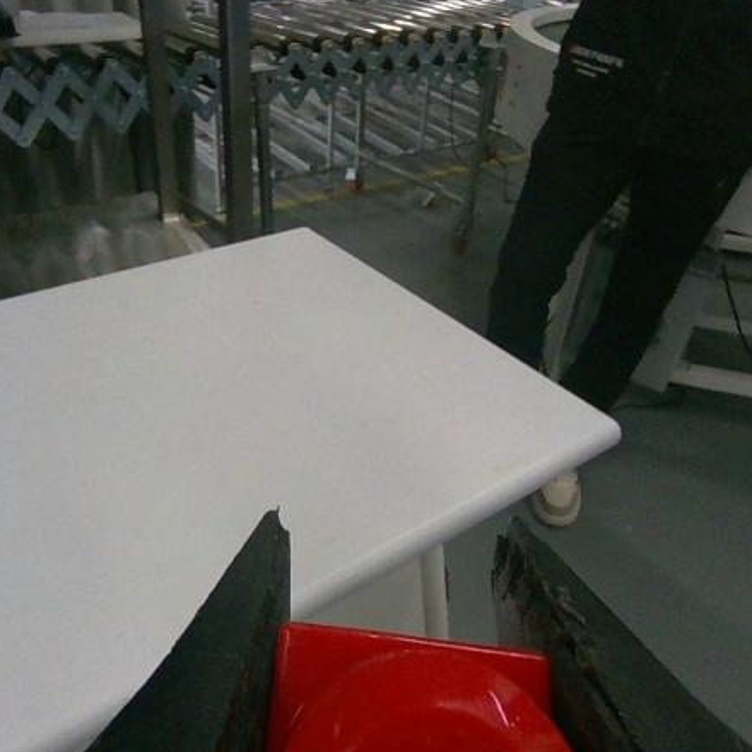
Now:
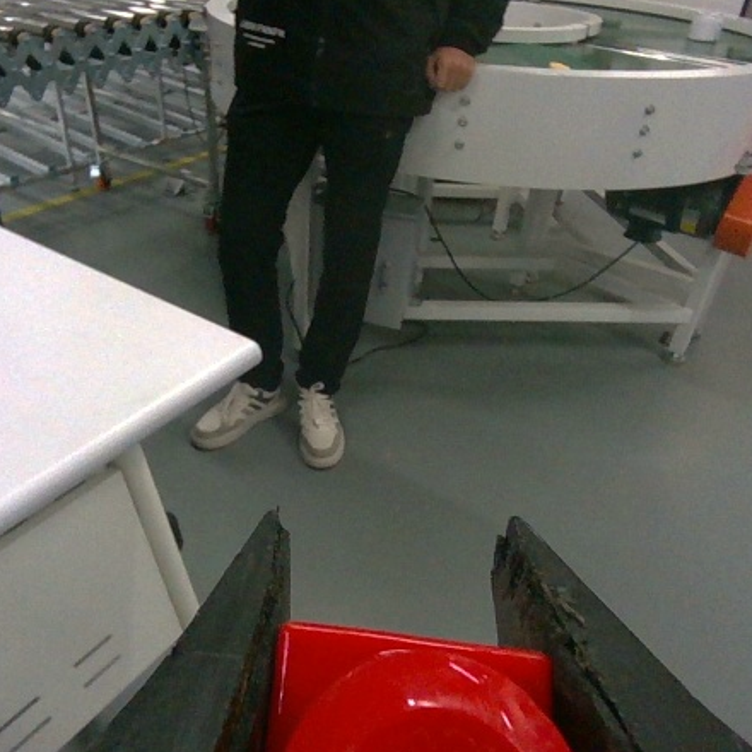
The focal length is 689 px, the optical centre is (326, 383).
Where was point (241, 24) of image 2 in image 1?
[572, 50]
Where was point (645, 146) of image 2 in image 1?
out of view
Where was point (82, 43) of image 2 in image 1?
[377, 53]
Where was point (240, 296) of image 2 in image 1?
[505, 330]
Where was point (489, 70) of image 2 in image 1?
out of view
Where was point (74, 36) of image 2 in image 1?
[370, 46]
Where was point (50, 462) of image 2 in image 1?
[409, 522]
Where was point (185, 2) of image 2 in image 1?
[475, 17]
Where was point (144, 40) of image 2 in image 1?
[434, 53]
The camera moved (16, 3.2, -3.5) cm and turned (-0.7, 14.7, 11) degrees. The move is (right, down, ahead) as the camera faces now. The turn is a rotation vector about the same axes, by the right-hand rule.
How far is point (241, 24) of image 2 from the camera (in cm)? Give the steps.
In image 1: (572, 50)
Lens distortion: small
Without the rotation = (572, 50) rotated by (0.7, -14.7, -11) degrees = (323, 32)
Disparity in x = 323 - 241 = 82 px
Pixels from centre = 323 - 326 = -3 px
Depth = (focal length * move right - pixels from centre * move ahead) / disparity = (689 * 16 - (-3) * (-3.5)) / 82 = (11024 - 10.5) / 82 = 11013.5 / 82 = 134.3 cm
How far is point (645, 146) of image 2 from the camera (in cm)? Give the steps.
In image 1: out of view, so can't triangulate
Depth by eye ~ 145.5 cm
